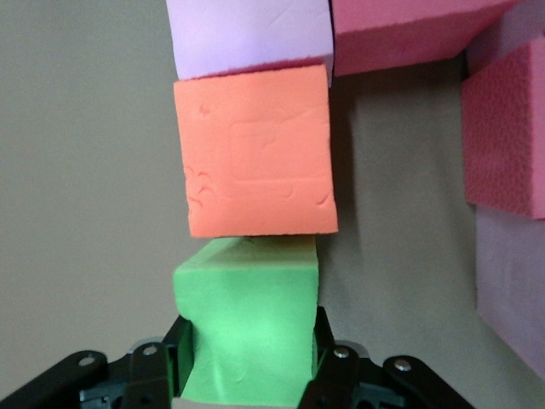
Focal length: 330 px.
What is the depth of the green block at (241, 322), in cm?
13.4
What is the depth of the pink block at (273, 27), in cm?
12.2
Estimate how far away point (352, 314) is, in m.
0.187
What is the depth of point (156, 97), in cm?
18.5
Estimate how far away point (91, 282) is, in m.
0.210
